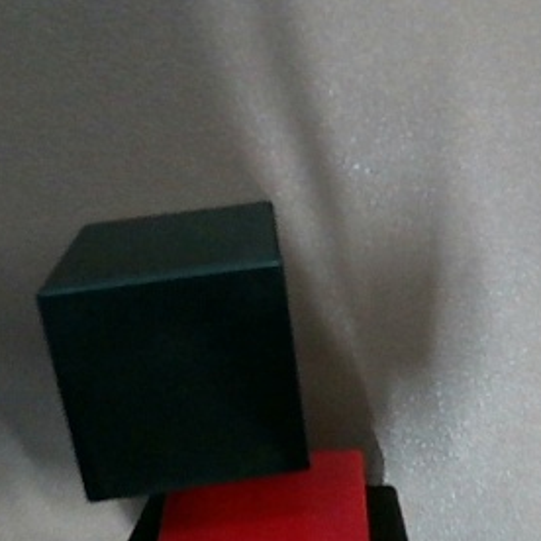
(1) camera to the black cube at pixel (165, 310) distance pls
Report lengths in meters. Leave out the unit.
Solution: 0.107
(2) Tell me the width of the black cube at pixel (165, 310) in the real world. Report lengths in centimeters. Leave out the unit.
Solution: 3.4
